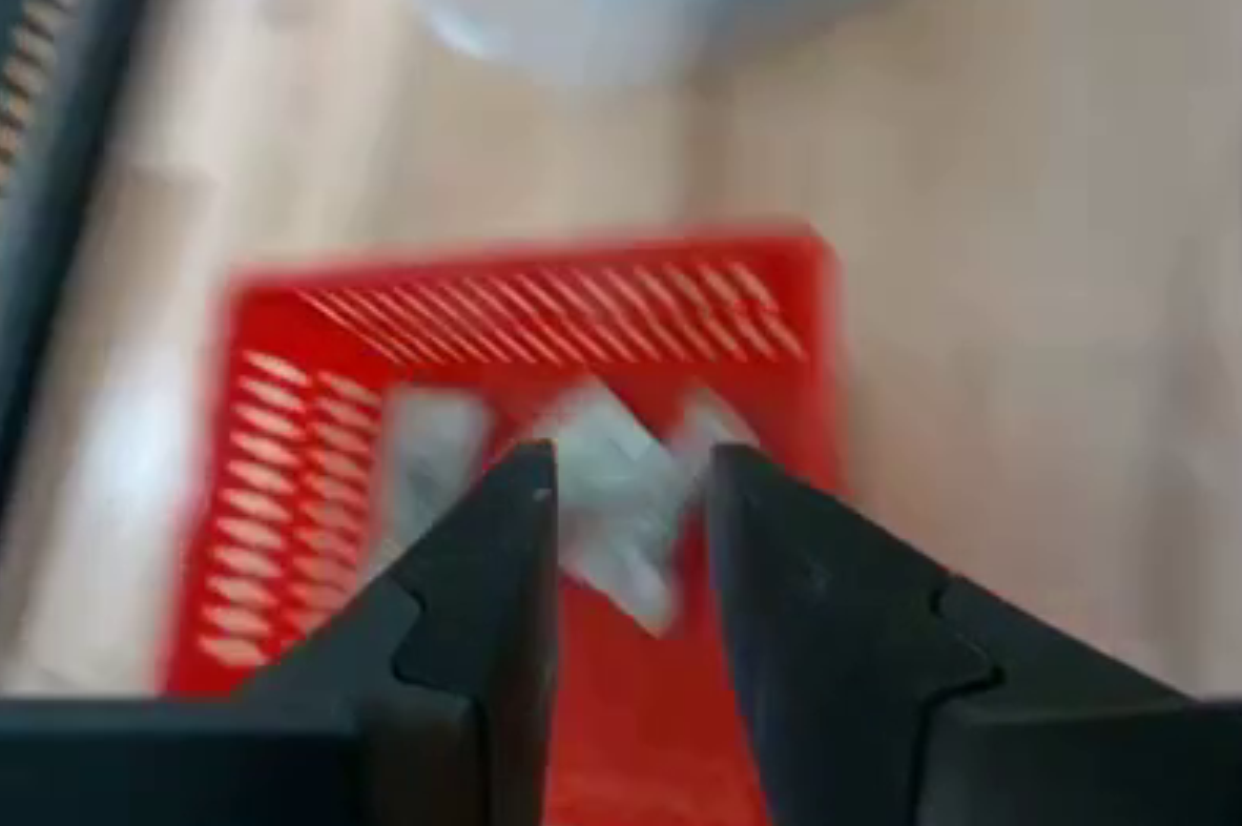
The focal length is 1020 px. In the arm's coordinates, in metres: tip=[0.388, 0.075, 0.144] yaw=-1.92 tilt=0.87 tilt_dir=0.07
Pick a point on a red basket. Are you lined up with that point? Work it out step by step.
Red basket: pixel (669, 316)
Spot straight below the gripper: (860, 629)
Error right in the picture ≈ -0.028 m
Error up in the picture ≈ 0.065 m
Picture right, in the arm's axes = (cos(yaw), sin(yaw)) = (cos(-1.92), sin(-1.92)) = (-0.342, -0.940)
Picture up, in the arm's axes = (-sin(yaw), cos(yaw)) = (0.940, -0.342)
Move = error right × picture right + error up × picture up = -0.028 × (-0.342, -0.940) + 0.065 × (0.940, -0.342) = (0.071, 0.004) m
New position = tip + move = (0.388, 0.075) + (0.071, 0.004) = (0.459, 0.079) m
Distance to move = √(0.071² + 0.004²) = 0.071 m
Lined up (within 0.02 m)? 0.071 ≥ 0.02, so no
